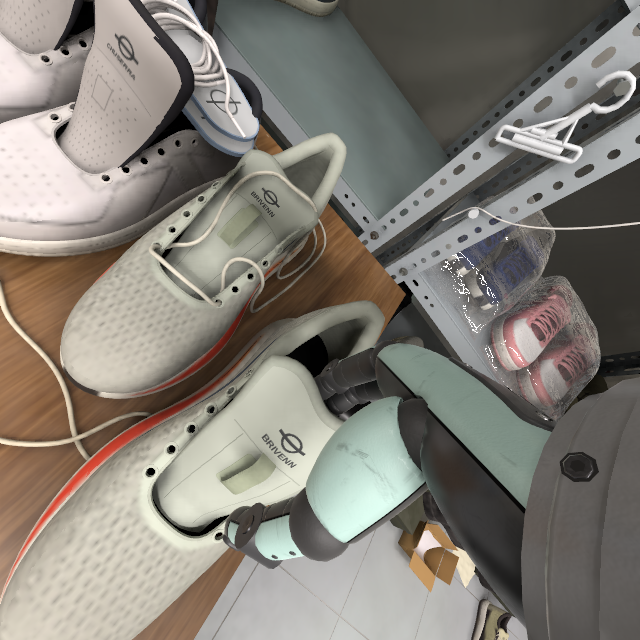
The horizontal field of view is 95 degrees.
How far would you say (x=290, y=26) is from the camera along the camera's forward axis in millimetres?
540

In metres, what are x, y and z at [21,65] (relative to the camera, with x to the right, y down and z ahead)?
(-0.229, -0.196, 0.224)

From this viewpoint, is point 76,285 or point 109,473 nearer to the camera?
point 109,473

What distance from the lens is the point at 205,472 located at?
16.9 cm

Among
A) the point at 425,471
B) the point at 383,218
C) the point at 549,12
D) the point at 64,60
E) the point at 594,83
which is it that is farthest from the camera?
the point at 549,12

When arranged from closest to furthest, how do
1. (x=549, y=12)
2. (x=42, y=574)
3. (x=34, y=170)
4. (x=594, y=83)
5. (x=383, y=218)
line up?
(x=42, y=574), (x=34, y=170), (x=594, y=83), (x=383, y=218), (x=549, y=12)

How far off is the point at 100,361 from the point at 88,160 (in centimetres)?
15.8

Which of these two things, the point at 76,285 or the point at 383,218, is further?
the point at 383,218

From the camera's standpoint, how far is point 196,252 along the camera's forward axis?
233mm

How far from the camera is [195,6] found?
29.1cm

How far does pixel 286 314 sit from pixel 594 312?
940 mm

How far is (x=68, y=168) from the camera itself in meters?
0.220

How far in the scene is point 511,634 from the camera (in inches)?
58.47

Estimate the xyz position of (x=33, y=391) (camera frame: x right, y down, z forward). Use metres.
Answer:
(-0.216, 0.054, 0.220)

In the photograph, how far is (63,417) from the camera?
0.225 metres

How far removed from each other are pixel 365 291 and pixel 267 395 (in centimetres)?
30.8

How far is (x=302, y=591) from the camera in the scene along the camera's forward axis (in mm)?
1047

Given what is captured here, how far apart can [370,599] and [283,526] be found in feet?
5.004

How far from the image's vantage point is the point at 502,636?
1.313 meters

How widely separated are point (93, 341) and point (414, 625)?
1731 millimetres

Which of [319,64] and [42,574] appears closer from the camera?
[42,574]

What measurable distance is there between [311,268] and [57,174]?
0.842 feet

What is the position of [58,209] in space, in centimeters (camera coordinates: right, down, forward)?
(-19.4, -8.2, 21.7)
